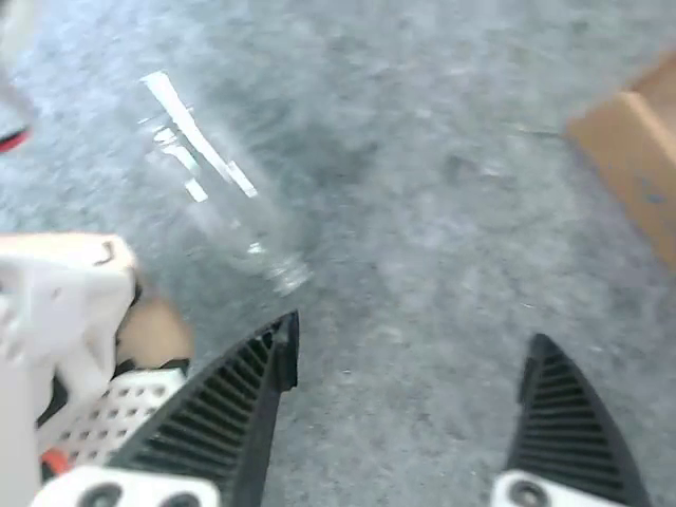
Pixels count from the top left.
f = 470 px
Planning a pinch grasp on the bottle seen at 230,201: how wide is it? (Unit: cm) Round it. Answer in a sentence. Edge to edge, the bottle seen at 230,201 spans 4 cm.
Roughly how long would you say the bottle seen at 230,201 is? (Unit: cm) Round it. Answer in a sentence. The overall length of the bottle seen at 230,201 works out to 13 cm.
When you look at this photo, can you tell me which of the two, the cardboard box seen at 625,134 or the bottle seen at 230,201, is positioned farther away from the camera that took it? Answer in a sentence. Of the pair the cardboard box seen at 625,134 and the bottle seen at 230,201, the one farther out is the bottle.
